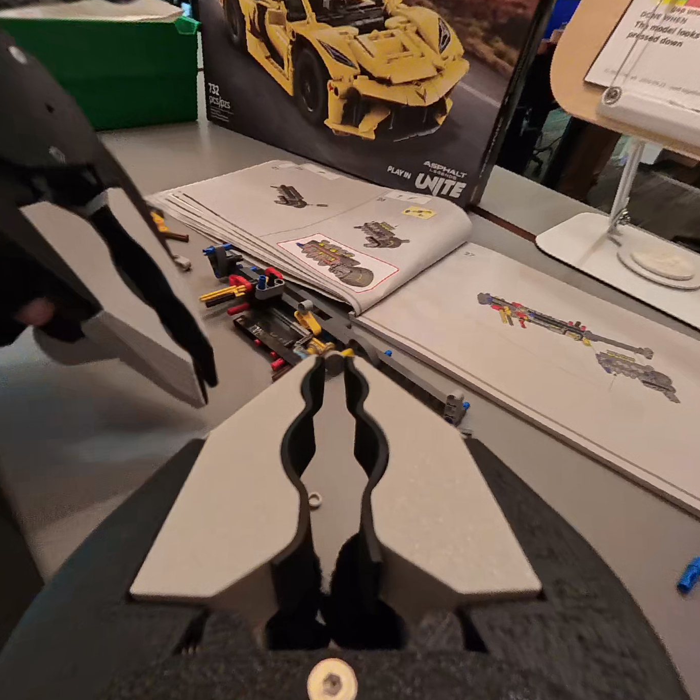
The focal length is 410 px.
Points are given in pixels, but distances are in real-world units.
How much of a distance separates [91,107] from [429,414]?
0.59 meters

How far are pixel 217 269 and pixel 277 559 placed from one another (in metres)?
0.29

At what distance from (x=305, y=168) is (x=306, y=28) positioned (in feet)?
0.43

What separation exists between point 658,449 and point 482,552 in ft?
0.85

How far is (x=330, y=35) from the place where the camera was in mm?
478

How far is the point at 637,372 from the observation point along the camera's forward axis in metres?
0.32

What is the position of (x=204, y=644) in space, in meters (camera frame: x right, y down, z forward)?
(-0.021, 0.042, 0.052)

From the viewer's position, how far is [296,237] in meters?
0.39

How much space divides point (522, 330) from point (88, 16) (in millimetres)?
549

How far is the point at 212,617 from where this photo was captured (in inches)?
2.17

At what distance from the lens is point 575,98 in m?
0.40

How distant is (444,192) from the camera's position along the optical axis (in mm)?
492

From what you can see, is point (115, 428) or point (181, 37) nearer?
point (115, 428)

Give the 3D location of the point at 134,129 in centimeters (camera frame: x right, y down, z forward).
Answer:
(-27.2, -26.9, 55.2)

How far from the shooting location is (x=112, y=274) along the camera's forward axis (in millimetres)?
171

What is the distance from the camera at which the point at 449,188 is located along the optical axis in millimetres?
488

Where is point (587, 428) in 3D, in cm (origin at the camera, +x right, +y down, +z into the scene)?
(15.3, 5.3, 26.4)

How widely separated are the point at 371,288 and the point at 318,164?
290mm

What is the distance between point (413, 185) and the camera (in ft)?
1.66
